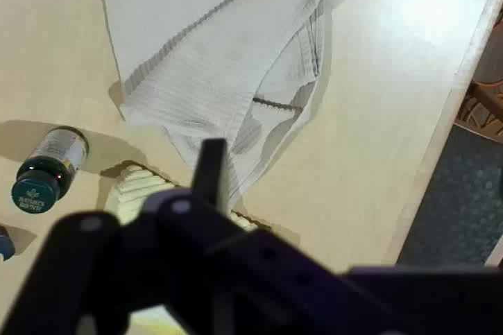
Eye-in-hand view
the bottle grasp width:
4.7 cm
